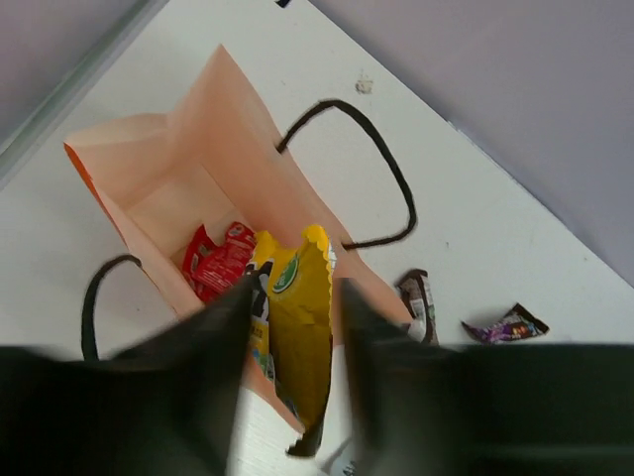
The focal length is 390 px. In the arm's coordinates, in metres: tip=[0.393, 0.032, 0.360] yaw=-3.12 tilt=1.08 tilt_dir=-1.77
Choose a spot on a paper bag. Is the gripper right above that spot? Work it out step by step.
Paper bag: at (203, 163)
Spot straight below the gripper: (295, 285)
Offset right in the image ~ -0.002 m
Offset up in the image ~ 0.155 m
Image right, in the arm's axes = (cos(yaw), sin(yaw)) = (cos(-3.12), sin(-3.12)) = (-1.000, -0.022)
Image up, in the arm's axes = (-sin(yaw), cos(yaw)) = (0.022, -1.000)
Move = offset right * image right + offset up * image up = -0.002 * (-1.000, -0.022) + 0.155 * (0.022, -1.000) = (0.005, -0.155) m
Goal = tip + move = (0.393, 0.032) + (0.005, -0.155) = (0.398, -0.123) m
Distance to move = sqrt(0.005**2 + (-0.155)**2) = 0.155 m
Lined up (within 0.02 m)? 0.155 >= 0.02, so no
